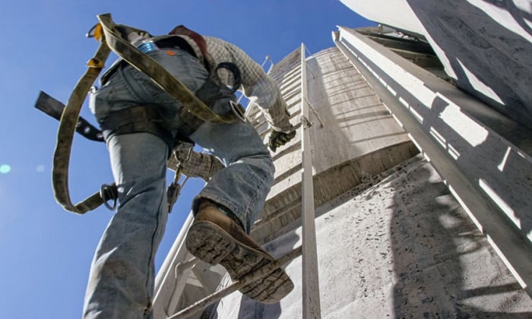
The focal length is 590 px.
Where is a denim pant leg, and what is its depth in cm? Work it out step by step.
Pixel: (238, 169)
Edges: (224, 124), (250, 230)
Size in the image = √((250 - 224)² + (230 - 124)²) = 109 px
Actual size ≈ 31.8 cm
Distance = focal length · actual size / size in the image = 590 · 31.8 / 109 = 172.1 cm
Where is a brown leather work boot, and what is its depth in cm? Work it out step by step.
Pixel: (235, 254)
Edges: (195, 218), (283, 296)
Size in the image = √((283 - 195)² + (296 - 218)²) = 118 px
Actual size ≈ 29.9 cm
Distance = focal length · actual size / size in the image = 590 · 29.9 / 118 = 149.5 cm
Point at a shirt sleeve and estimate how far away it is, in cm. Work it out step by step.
Pixel: (254, 83)
Edges: (209, 36), (293, 129)
Size in the image = √((293 - 209)² + (129 - 36)²) = 125 px
Actual size ≈ 46.1 cm
Distance = focal length · actual size / size in the image = 590 · 46.1 / 125 = 217.6 cm
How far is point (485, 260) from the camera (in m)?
1.613
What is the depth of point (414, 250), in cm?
176.9
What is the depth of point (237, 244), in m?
1.464
